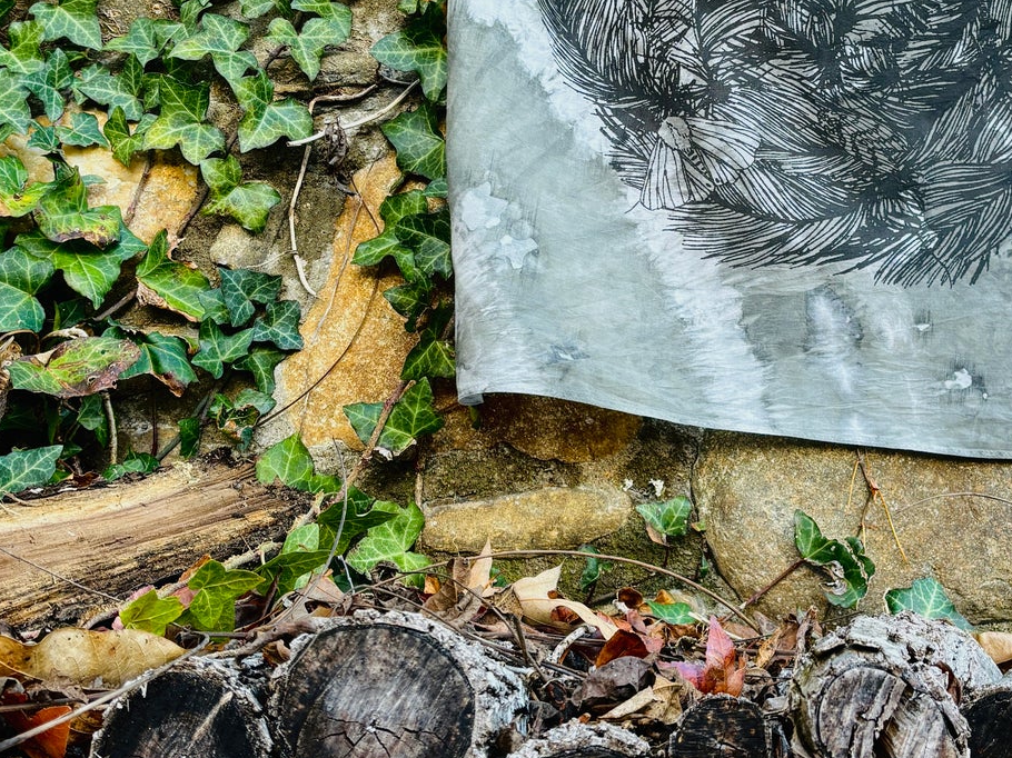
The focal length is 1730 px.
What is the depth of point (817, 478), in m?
1.195
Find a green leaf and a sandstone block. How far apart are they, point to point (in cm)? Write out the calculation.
Green leaf: pixel (73, 368), depth: about 120.6 cm
Sandstone block: pixel (918, 530), depth: about 118.1 cm
Difference in the image plane: about 59.6 cm
Depth difference = 120.6 - 118.1 = 2.5 cm
Distance = sqrt(difference in the image plane^2 + depth difference^2) = sqrt(59.6^2 + 2.5^2) = 59.7 cm
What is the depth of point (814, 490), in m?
1.193
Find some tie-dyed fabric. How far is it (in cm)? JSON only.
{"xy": [861, 35], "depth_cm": 122.0}
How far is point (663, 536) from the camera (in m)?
1.207
